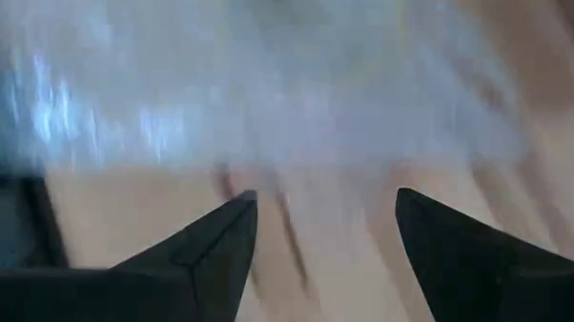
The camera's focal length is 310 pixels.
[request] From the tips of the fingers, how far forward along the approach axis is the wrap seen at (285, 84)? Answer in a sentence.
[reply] For the fingertips to be even with the wrap seen at (285, 84), the arm must advance 5.7 inches.
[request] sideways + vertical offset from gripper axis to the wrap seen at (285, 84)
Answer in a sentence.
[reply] To line the gripper up with the wrap seen at (285, 84) in its own frame, it should move 1.0 inches left and 0.8 inches up.
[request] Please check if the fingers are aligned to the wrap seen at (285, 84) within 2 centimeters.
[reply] no
